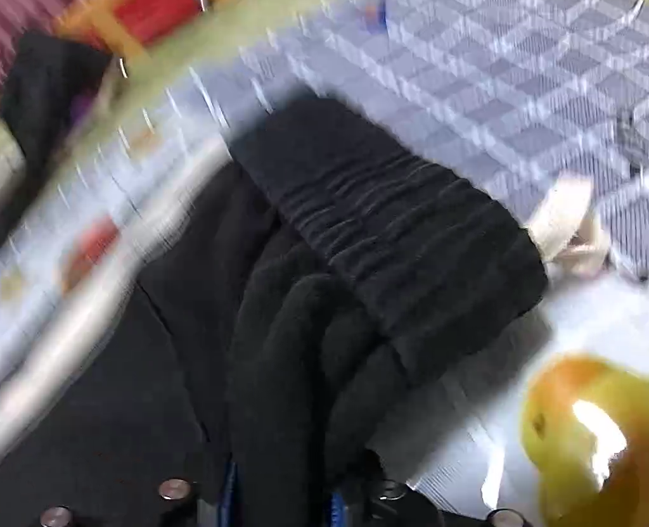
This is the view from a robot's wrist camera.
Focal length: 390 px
Depth of the black pants located at column 338, row 290 from the viewer?
1) 0.06 m
2) 0.03 m
3) 0.11 m
4) 0.19 m
3)
Please tell me the depth of the spot at pixel column 541, row 198 as seen from the camera.
1) 0.08 m
2) 0.15 m
3) 0.28 m
2)
Along the viewing direction, how far away is the spot at pixel column 75, row 230?
1) 0.34 m
2) 0.19 m
1)
